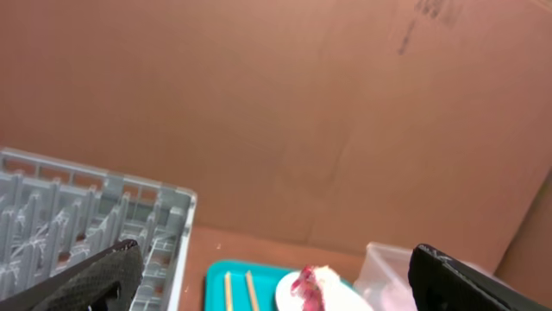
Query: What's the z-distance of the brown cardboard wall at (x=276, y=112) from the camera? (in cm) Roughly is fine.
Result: 62 centimeters from the camera.
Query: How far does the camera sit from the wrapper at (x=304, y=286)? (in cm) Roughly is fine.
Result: 49 centimeters or so.
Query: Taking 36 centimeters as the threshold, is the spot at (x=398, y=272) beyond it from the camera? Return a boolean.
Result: True
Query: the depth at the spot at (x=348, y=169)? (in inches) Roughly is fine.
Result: Roughly 27 inches.
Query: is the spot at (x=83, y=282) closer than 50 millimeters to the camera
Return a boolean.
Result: False
